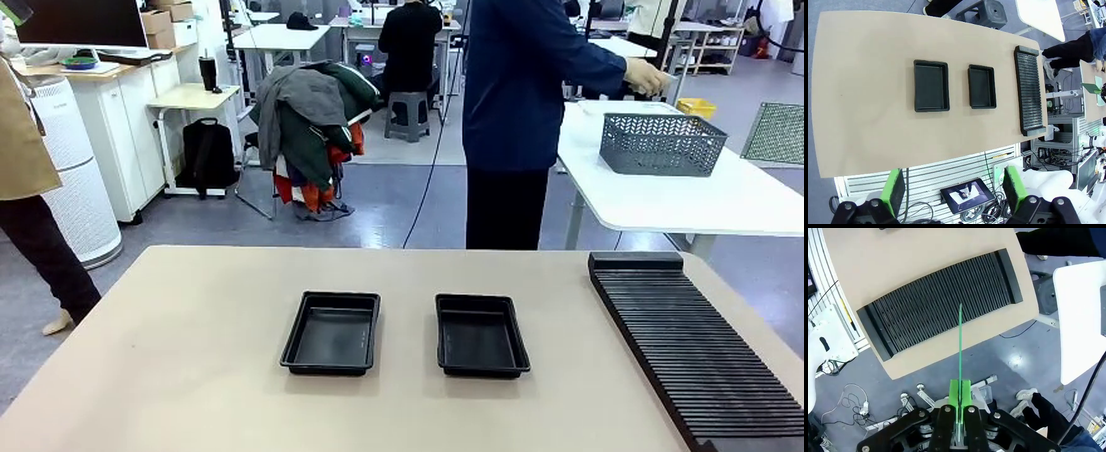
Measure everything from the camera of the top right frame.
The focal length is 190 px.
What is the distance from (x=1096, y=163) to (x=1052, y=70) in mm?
1462

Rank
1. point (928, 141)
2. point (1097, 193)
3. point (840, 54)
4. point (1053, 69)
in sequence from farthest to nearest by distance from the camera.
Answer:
1. point (1053, 69)
2. point (1097, 193)
3. point (928, 141)
4. point (840, 54)

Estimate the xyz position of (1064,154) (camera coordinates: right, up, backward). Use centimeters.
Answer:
(133.2, -52.8, -204.4)

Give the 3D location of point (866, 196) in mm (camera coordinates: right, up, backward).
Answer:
(-388, -360, -688)

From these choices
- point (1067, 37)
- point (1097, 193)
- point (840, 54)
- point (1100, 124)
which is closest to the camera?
point (840, 54)

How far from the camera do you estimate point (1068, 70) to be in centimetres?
296.4

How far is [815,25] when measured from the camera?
43.75 inches

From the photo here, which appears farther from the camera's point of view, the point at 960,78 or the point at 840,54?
the point at 960,78

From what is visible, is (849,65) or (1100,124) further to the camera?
(1100,124)

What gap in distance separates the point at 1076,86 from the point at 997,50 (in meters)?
3.11

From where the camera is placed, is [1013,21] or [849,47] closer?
[849,47]

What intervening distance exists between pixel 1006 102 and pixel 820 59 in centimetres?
82.8

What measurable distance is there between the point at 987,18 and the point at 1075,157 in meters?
1.61

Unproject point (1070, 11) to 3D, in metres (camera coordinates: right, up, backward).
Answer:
(2.793, 2.476, -3.566)

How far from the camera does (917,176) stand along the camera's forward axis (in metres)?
0.82

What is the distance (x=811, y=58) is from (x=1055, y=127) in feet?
8.75

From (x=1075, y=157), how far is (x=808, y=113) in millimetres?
2468

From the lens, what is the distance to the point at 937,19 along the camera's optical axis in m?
0.73

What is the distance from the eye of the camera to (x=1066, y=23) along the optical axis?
306.9cm

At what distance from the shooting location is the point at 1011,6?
227.0 cm

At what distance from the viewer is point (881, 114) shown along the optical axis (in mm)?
616

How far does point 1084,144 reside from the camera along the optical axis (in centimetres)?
162.3

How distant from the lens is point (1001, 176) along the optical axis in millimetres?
1055
